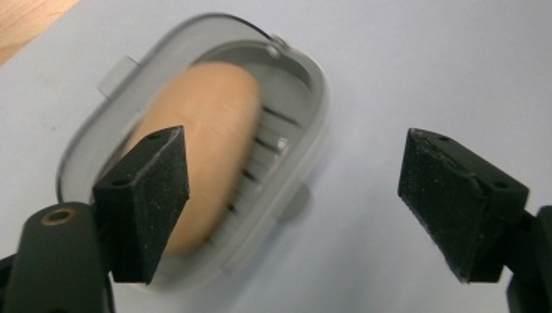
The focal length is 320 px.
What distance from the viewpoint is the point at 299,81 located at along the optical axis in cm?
20.6

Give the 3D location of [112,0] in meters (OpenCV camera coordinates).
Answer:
(-0.110, -0.105, 0.214)

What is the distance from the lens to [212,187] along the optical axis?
0.529 ft

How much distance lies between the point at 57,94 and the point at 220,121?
4.46 inches

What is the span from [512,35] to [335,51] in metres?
0.128

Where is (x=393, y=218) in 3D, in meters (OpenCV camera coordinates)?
(0.068, 0.036, 0.187)

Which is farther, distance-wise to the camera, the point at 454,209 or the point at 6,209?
the point at 6,209

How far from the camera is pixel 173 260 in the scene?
0.573 ft

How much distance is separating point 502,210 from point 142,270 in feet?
0.267

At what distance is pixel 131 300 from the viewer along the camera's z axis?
0.170 meters

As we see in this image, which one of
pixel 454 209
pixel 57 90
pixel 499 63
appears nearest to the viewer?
pixel 454 209

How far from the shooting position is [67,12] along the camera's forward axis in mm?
210

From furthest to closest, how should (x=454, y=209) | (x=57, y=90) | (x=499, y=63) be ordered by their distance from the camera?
(x=499, y=63) > (x=57, y=90) > (x=454, y=209)

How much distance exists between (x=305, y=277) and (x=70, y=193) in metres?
0.142

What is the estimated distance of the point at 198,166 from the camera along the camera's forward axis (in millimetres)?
159

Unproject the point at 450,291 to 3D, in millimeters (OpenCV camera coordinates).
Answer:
(97, 75, 180)

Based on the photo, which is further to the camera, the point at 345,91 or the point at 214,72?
the point at 345,91

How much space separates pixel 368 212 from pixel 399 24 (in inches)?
5.16

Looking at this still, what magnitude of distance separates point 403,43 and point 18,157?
25.1cm

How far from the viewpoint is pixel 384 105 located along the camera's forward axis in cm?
20.5

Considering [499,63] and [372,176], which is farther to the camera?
[499,63]

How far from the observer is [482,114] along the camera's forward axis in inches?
8.17

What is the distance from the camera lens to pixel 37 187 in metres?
0.182
